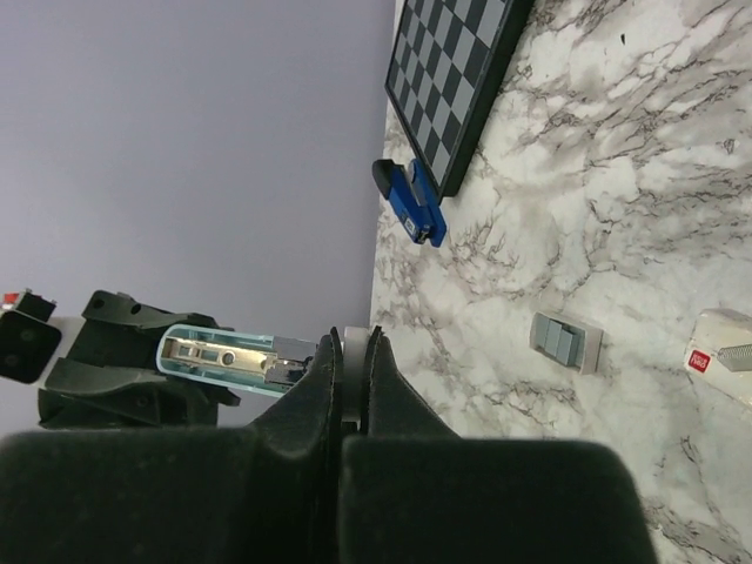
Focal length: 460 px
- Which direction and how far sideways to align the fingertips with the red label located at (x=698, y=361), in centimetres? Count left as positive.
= -16
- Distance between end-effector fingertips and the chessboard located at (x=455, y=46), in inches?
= 17
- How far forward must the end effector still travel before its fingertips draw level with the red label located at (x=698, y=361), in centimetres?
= 3
